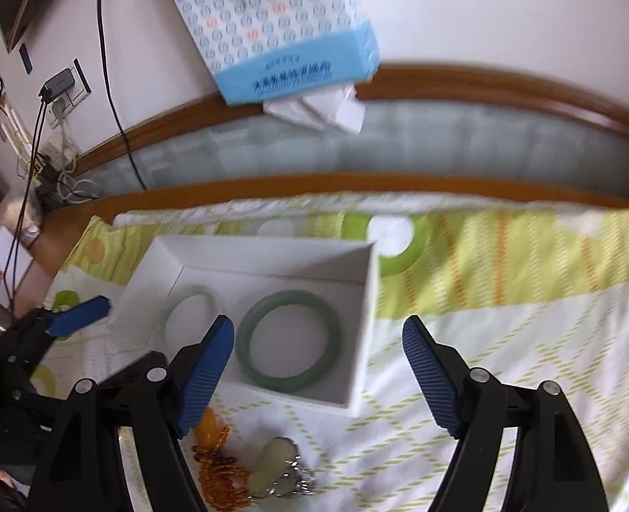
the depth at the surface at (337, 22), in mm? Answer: Roughly 155 millimetres.
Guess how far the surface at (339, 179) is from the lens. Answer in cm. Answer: Roughly 28.5 centimetres.
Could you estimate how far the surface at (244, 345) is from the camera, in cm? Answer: Roughly 17.6 centimetres.
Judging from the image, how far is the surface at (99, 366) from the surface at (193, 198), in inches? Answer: Roughly 9.5 inches.
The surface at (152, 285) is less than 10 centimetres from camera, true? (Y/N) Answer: N.
